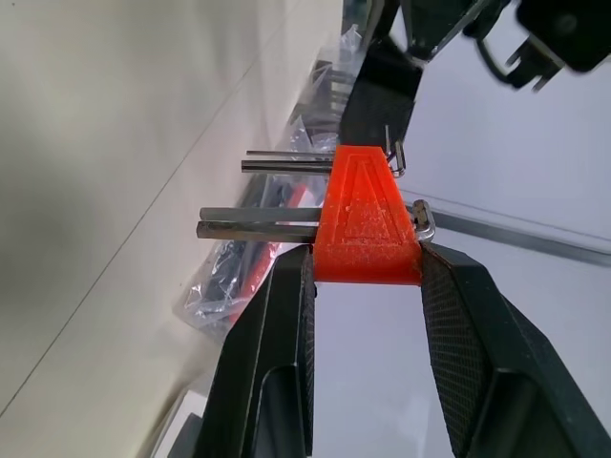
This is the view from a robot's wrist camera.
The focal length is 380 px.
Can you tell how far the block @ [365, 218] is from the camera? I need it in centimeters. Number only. 10.1
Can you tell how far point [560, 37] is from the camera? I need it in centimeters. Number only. 14.0
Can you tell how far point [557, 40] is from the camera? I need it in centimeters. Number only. 14.0
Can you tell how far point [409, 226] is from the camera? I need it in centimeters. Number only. 9.8
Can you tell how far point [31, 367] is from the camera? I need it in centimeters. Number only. 16.3
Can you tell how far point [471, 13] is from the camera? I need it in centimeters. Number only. 13.3
